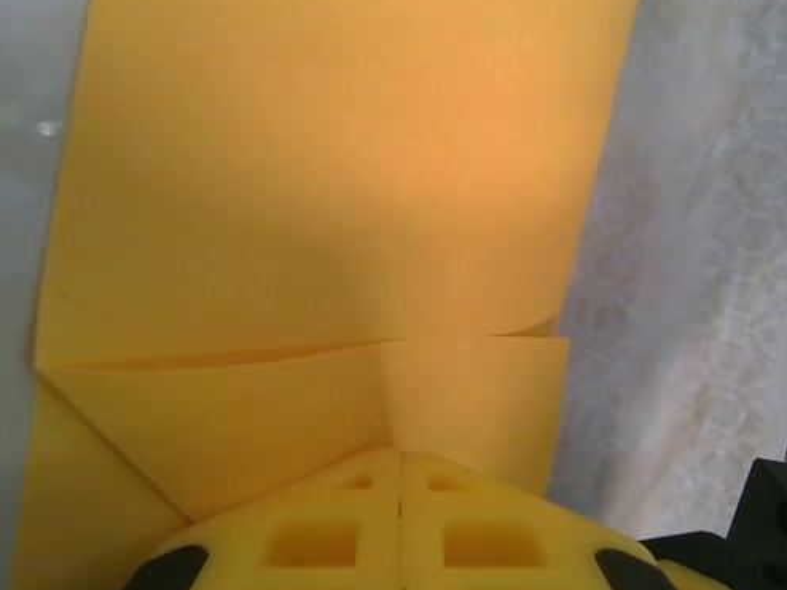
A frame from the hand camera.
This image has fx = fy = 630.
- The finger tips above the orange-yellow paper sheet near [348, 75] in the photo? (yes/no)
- no
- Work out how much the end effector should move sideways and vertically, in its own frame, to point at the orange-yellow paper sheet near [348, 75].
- 6 millimetres to the left, 58 millimetres up
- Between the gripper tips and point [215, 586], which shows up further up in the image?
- the gripper tips
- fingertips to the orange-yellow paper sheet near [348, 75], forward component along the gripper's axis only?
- 6 millimetres
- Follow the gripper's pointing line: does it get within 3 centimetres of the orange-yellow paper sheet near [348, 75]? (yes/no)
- no
